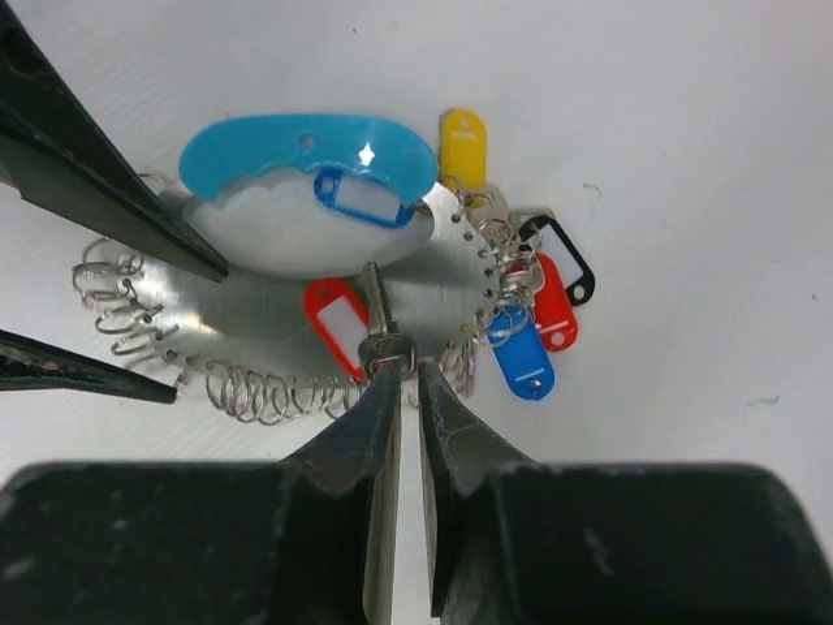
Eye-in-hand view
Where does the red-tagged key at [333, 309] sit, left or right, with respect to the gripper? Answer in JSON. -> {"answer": "left"}
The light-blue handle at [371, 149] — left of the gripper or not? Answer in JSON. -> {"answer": true}
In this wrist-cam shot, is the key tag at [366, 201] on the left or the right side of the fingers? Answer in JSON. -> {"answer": "left"}
